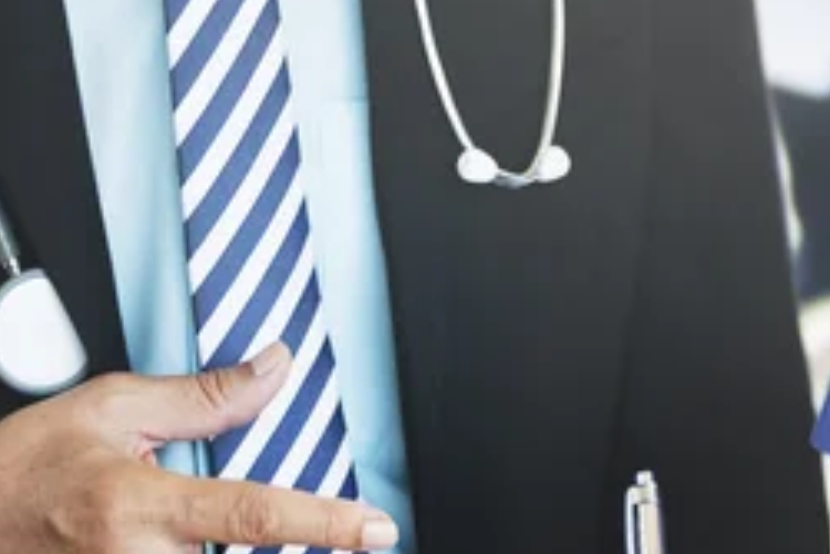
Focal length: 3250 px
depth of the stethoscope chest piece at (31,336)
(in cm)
Roughly 116.9 cm.
